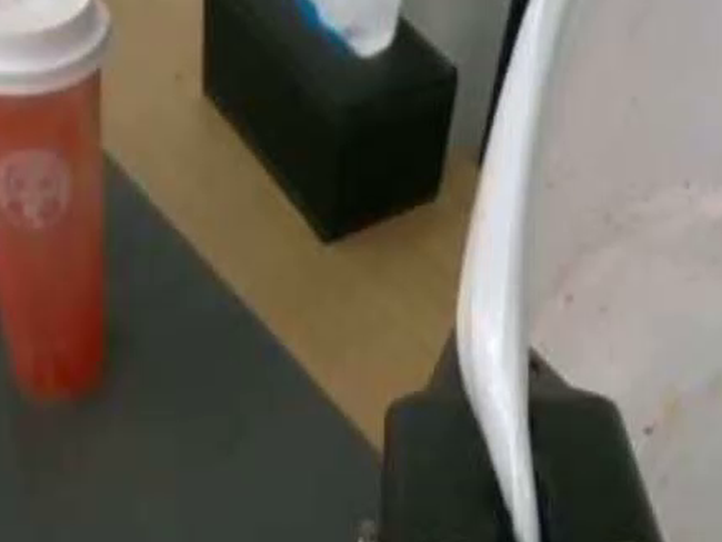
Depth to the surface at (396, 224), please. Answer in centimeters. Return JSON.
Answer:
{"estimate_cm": 69.1}
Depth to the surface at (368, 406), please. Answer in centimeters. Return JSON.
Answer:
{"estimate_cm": 55.4}
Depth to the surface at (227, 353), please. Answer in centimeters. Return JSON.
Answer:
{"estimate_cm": 56.5}
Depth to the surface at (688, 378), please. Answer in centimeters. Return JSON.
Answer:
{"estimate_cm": 18.6}
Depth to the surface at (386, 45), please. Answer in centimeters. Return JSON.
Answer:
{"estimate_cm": 66.9}
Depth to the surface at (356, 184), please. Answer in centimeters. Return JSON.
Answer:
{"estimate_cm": 65.1}
